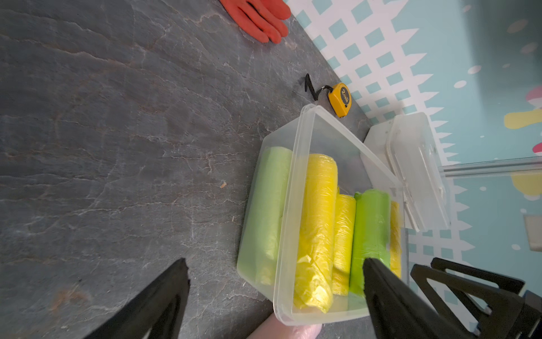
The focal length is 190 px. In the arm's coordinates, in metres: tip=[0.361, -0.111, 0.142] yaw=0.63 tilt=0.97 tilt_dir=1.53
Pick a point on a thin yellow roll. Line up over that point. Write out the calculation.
Thin yellow roll: pixel (313, 293)
Spot straight below the gripper: (186, 242)
Error right in the image ~ 0.080 m
Error up in the image ~ -0.037 m
Image right, in the arm's axes = (cos(yaw), sin(yaw)) = (cos(0.63), sin(0.63)) = (0.808, 0.589)
Image up, in the arm's axes = (-sin(yaw), cos(yaw)) = (-0.589, 0.808)
Move = error right * image right + error up * image up = 0.080 * (0.808, 0.589) + (-0.037) * (-0.589, 0.808) = (0.086, 0.017) m
Target = tip + move = (0.361, -0.111) + (0.086, 0.017) = (0.447, -0.094) m
Distance to move = sqrt(0.086**2 + 0.017**2) = 0.088 m
Lined up to begin with (within 0.02 m)? 0.088 >= 0.02, so no
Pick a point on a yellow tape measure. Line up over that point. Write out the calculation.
Yellow tape measure: pixel (339, 97)
Spot straight below the gripper: (186, 242)
Error right in the image ~ 0.269 m
Error up in the image ~ 0.245 m
Image right, in the arm's axes = (cos(yaw), sin(yaw)) = (cos(0.63), sin(0.63)) = (0.808, 0.589)
Image up, in the arm's axes = (-sin(yaw), cos(yaw)) = (-0.589, 0.808)
Move = error right * image right + error up * image up = 0.269 * (0.808, 0.589) + 0.245 * (-0.589, 0.808) = (0.073, 0.356) m
Target = tip + move = (0.361, -0.111) + (0.073, 0.356) = (0.434, 0.245) m
Distance to move = sqrt(0.073**2 + 0.356**2) = 0.363 m
Lined up to begin with (within 0.02 m)? 0.363 >= 0.02, so no
